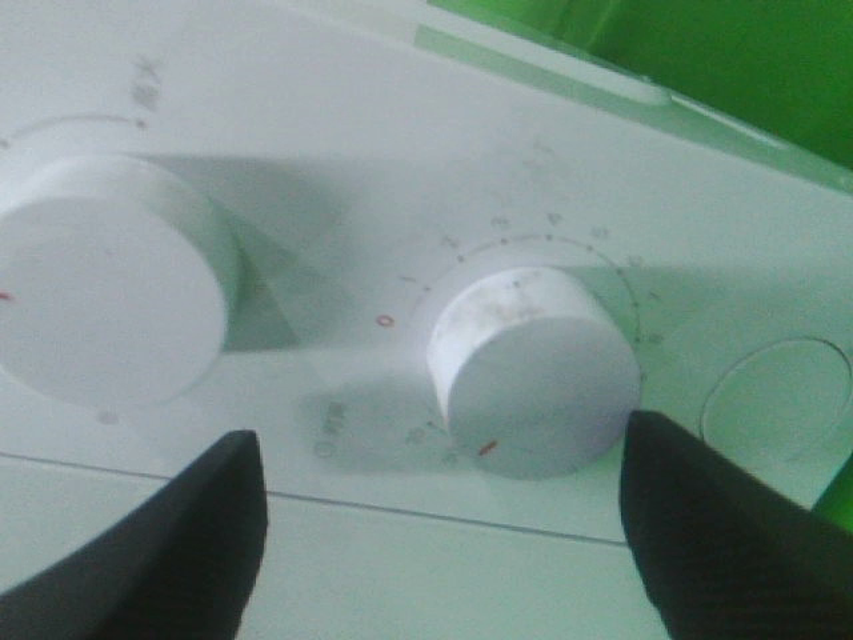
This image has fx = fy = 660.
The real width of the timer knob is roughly 0.035 metres.
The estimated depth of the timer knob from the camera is 0.113 metres.
